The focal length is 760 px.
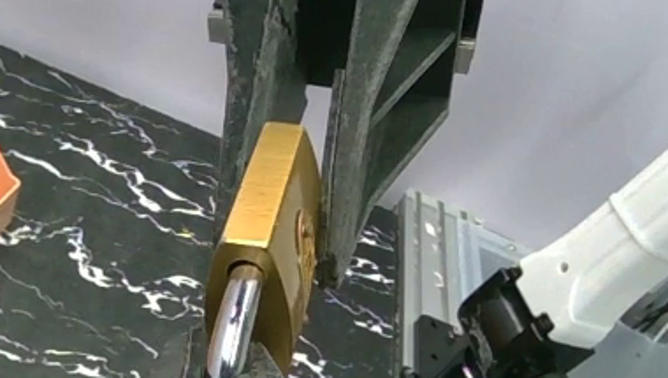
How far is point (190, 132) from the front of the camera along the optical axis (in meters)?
0.78

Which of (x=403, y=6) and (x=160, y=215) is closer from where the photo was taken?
(x=403, y=6)

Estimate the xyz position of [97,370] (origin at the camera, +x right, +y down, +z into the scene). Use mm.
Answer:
(-168, 129, 517)

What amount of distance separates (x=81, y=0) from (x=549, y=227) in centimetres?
56.0

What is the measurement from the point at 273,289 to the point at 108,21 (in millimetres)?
675

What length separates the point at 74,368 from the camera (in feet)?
1.67

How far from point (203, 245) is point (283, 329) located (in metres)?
0.52

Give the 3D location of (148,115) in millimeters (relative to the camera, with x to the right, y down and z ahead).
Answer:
(-189, -75, 765)

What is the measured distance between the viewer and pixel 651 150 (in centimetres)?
82.5

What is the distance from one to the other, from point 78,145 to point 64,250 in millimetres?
135

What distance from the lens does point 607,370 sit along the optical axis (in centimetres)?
79.7

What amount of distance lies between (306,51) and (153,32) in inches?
22.73

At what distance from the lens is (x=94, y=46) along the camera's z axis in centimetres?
76.9

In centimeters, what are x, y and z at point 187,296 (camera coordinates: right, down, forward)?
(-12.0, 8.7, 60.8)

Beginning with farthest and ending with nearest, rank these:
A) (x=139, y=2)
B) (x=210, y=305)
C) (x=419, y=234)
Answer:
(x=419, y=234) → (x=139, y=2) → (x=210, y=305)

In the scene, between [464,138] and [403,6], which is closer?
[403,6]

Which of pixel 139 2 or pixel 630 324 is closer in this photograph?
pixel 139 2

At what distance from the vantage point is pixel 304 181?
6.36 inches

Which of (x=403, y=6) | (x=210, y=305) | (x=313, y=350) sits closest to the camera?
(x=210, y=305)

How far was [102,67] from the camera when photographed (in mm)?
771

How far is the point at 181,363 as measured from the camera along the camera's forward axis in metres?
0.12

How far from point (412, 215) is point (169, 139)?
0.898 ft

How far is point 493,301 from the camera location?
0.57 m
